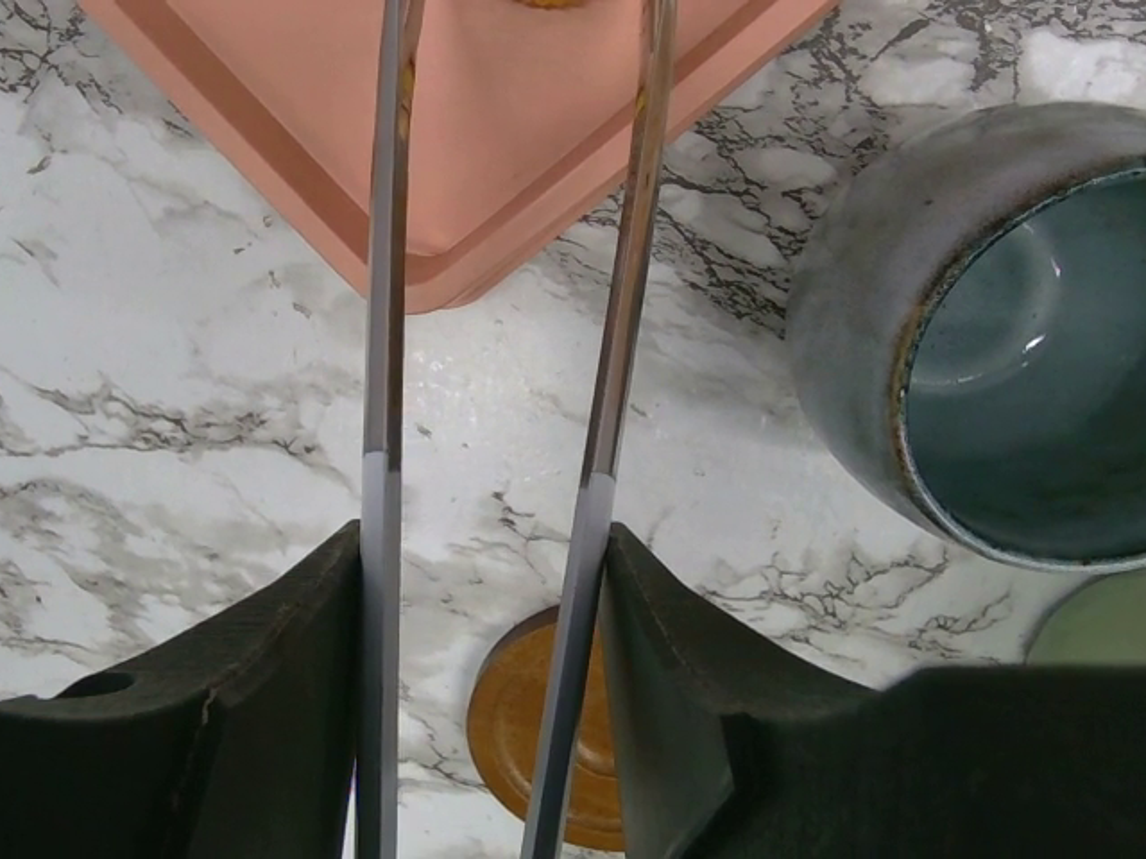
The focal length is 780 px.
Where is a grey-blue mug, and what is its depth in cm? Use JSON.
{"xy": [1032, 314], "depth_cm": 21.0}
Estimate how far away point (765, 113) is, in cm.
20.8
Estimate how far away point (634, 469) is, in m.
0.25
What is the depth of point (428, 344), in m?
0.24
